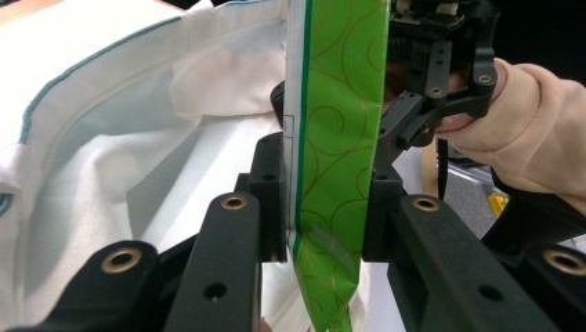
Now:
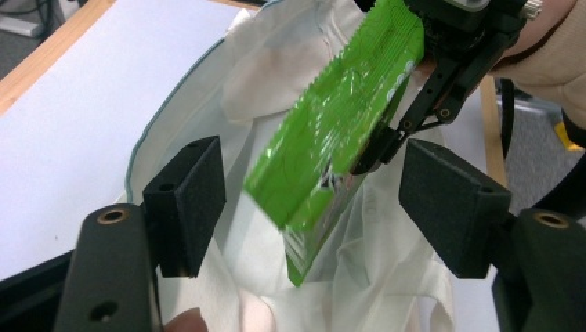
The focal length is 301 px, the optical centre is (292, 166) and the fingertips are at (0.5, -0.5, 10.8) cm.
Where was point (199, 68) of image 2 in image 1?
[148, 35]
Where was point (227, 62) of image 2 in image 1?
[181, 44]
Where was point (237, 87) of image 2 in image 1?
[188, 77]
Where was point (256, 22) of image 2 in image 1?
[217, 15]
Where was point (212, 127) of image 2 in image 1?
[153, 111]
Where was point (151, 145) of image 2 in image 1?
[72, 92]
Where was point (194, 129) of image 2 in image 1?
[131, 102]
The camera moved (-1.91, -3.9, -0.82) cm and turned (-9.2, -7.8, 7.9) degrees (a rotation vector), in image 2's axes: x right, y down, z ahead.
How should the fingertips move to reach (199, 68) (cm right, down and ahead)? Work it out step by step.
In image 1: (148, 35)
Lens distortion: small
With the camera's turn undone = (148, 35) rotated by (9.2, 7.8, -7.9) degrees = (166, 3)
Disparity in y = 3 - 68 = -65 px
Pixels from centre = 3 - 166 = -163 px
Depth = (focal length × move down - pixels from centre × move ahead) / disparity = (301 × (-3.9) - (-163) × (-0.82)) / (-65) = (-1173.9 - 133.66) / (-65) = -1307.56 / (-65) = 20.1 cm
Right of the camera = (x - centre x) × depth / focal length = (199 - 292) × 20.1 / 301 = -6.2 cm
Down from the camera = (y - centre y) × depth / focal length = (68 - 166) × 20.1 / 301 = -6.5 cm
From the fingertips = (right, down, depth) - fingertips = (-6.2, -6.5, 20.1) - (0.5, -0.5, 10.8) = (-6.7, -6.0, 9.3) cm
Between the fingers? no
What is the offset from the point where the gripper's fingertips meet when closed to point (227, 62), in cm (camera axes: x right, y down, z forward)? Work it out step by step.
In image 1: (181, 44)
Lens distortion: small
With the camera's turn undone = (181, 44) rotated by (9.2, 7.8, -7.9) degrees = (200, 5)
Disparity in y = 5 - 62 = -57 px
Pixels from centre = 5 - 166 = -161 px
Depth = (focal length × move down - pixels from centre × move ahead) / disparity = (301 × (-3.9) - (-161) × (-0.82)) / (-57) = (-1173.9 - 132.02) / (-57) = -1305.92 / (-57) = 22.9 cm
Right of the camera = (x - centre x) × depth / focal length = (227 - 292) × 22.9 / 301 = -4.9 cm
Down from the camera = (y - centre y) × depth / focal length = (62 - 166) × 22.9 / 301 = -7.9 cm
From the fingertips = (right, down, depth) - fingertips = (-4.9, -7.9, 22.9) - (0.5, -0.5, 10.8) = (-5.4, -7.4, 12.1) cm
Between the fingers? no
